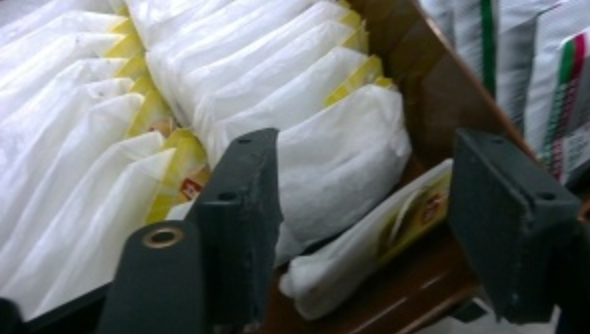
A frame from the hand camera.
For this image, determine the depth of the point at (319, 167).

11.9 cm

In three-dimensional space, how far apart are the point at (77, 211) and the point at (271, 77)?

5.6 cm

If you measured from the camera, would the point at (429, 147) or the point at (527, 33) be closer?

The point at (527, 33)

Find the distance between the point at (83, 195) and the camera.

10.6 cm

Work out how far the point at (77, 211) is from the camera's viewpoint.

10.4 cm

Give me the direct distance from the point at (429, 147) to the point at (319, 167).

3.6 cm

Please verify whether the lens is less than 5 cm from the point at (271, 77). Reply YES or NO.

NO

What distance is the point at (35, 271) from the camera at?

10.0 cm

